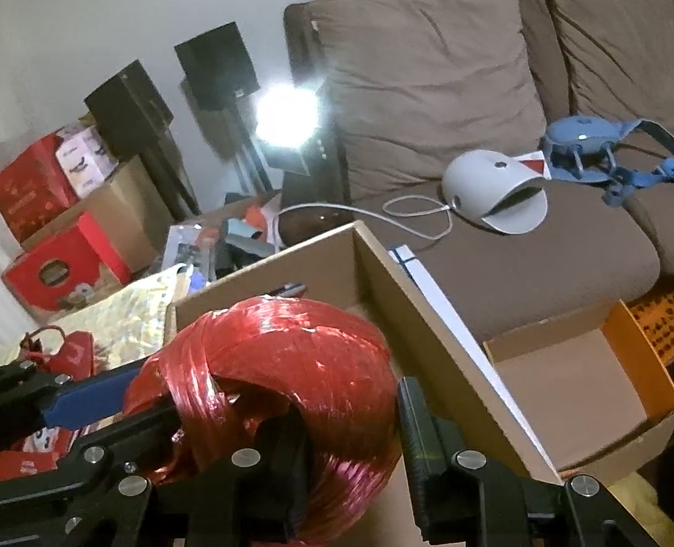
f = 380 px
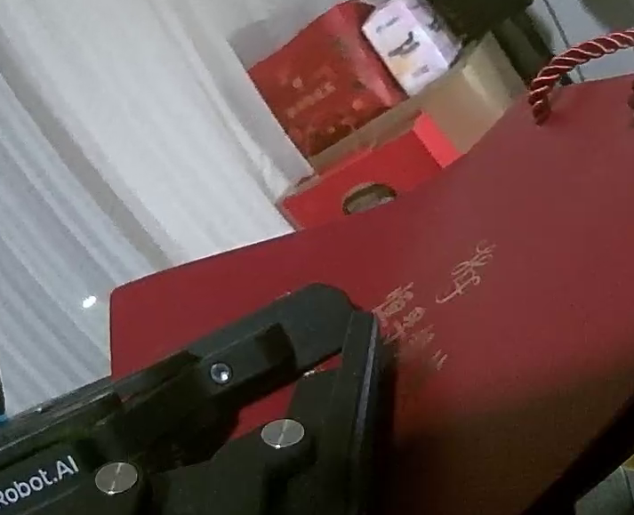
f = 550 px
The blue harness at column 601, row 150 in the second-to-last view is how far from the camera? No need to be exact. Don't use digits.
seven hundred one millimetres
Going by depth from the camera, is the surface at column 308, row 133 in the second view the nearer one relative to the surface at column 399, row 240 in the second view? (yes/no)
no
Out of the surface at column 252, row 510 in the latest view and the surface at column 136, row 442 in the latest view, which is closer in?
the surface at column 252, row 510 in the latest view
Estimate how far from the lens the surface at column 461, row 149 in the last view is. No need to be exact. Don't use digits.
nine hundred thirty-one millimetres
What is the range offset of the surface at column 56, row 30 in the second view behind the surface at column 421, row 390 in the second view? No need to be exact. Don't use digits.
six hundred forty-six millimetres
